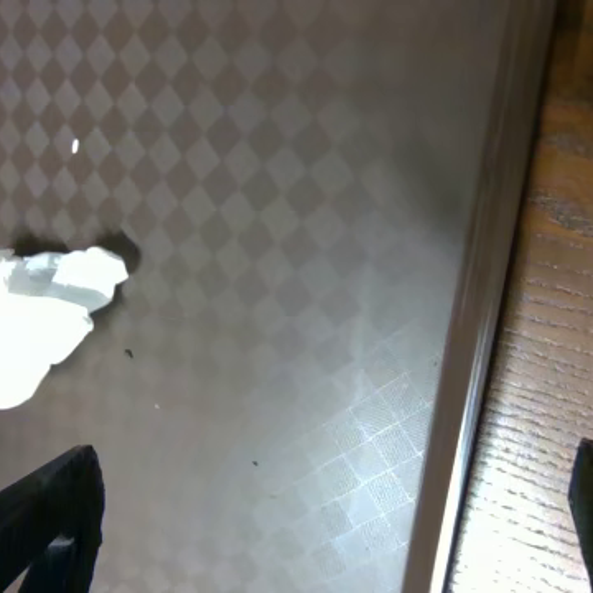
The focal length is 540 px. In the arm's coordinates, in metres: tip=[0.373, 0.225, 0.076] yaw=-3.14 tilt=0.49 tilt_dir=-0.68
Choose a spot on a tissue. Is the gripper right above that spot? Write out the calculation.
Tissue: pixel (33, 297)
Going straight down, the gripper lands at: (443, 372)
Error right in the picture ≈ -0.172 m
Error up in the picture ≈ 0.016 m
Picture right, in the arm's axes = (cos(yaw), sin(yaw)) = (cos(-3.14), sin(-3.14)) = (-1.000, -0.002)
Picture up, in the arm's axes = (-sin(yaw), cos(yaw)) = (0.002, -1.000)
Move = error right × picture right + error up × picture up = -0.172 × (-1.000, -0.002) + 0.016 × (0.002, -1.000) = (0.172, -0.016) m
New position = tip + move = (0.373, 0.225) + (0.172, -0.016) = (0.545, 0.209) m
Length of the move = √(0.172² + (-0.016)²) = 0.173 m
Lined up (within 0.02 m)? 0.173 ≥ 0.02, so no
